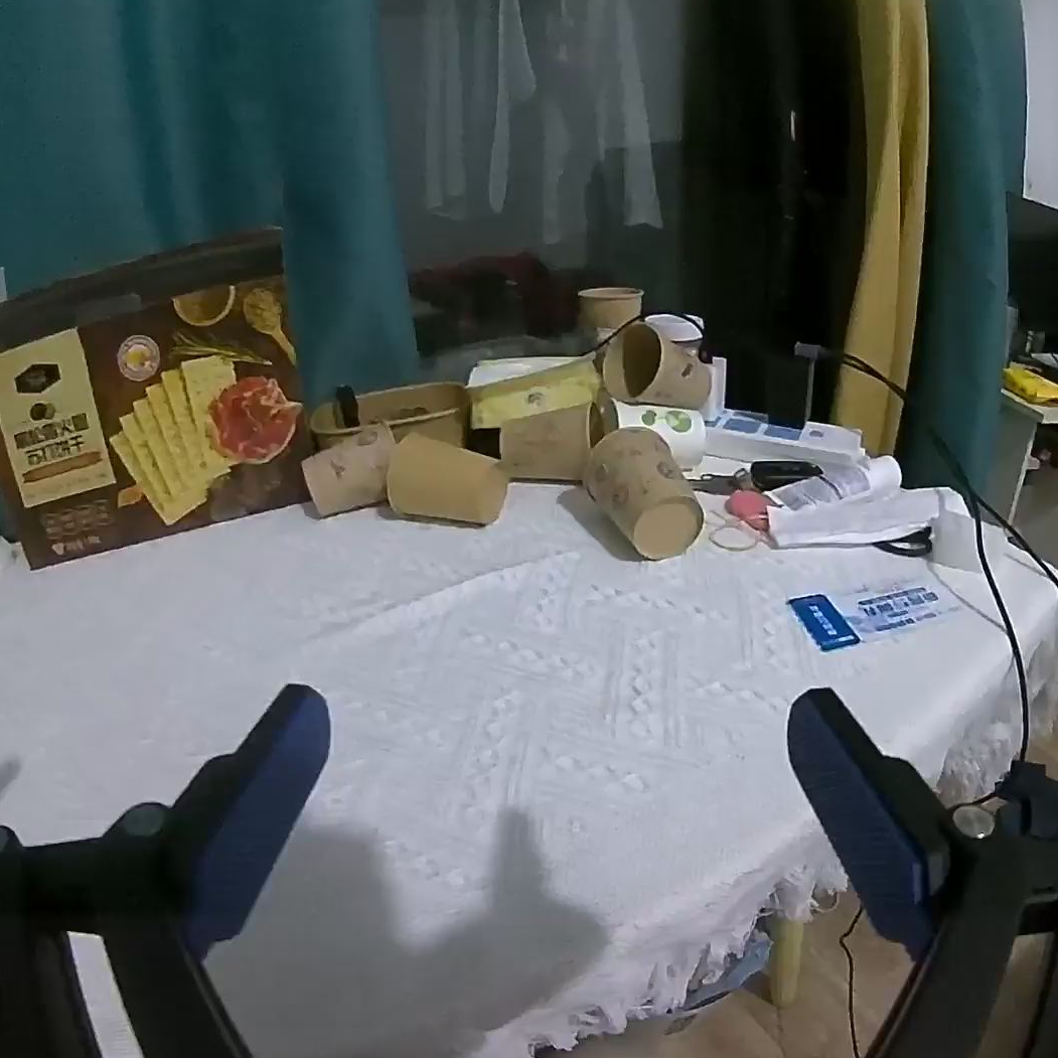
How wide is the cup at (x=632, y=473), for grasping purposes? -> 62 mm
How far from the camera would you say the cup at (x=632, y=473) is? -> 446 mm
